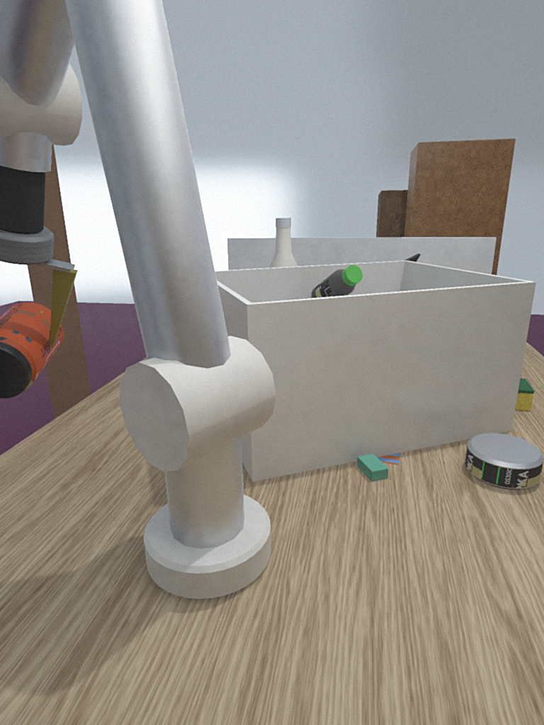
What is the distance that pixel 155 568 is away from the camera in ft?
1.317

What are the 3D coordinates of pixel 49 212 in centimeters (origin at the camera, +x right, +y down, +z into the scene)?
(-101.0, -68.2, 209.6)

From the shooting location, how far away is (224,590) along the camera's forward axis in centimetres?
39.3

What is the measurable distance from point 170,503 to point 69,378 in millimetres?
2167

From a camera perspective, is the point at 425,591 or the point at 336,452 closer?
the point at 425,591

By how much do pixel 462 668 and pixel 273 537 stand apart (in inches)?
7.77

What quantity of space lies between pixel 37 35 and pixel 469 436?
68.2 cm

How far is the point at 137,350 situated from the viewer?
3.847 metres

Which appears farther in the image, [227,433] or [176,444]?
[227,433]

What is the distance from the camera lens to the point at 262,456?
559 millimetres

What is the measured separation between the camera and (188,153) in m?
0.354

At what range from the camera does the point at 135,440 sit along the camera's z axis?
15.31 inches

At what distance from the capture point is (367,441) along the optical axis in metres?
0.604

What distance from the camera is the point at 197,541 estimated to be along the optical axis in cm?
40.4

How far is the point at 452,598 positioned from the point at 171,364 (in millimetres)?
308

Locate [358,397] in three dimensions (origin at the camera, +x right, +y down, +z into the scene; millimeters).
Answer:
(109, 44, 578)

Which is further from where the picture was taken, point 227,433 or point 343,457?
point 343,457
